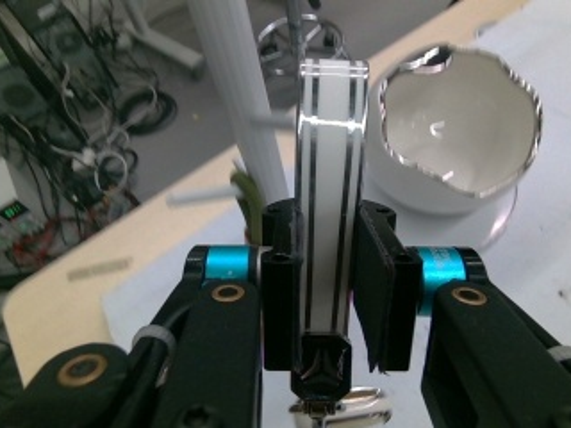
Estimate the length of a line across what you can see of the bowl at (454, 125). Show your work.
Physical span ~ 13.2 cm
Opposite edges: (446, 212), (461, 49)
Span in pixels = sqrt((461 - 446)**2 + (212 - 49)**2) = 164 px
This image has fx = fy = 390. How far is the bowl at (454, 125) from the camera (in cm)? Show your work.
Distance = focal length * physical span / span in pixels = 390 * 13.2 / 164 = 31.4 cm
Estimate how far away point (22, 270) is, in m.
1.15
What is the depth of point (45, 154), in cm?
130.2
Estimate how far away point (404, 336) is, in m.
0.08
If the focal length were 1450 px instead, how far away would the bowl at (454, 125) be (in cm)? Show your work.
Distance = focal length * physical span / span in pixels = 1450 * 13.2 / 164 = 116.7 cm
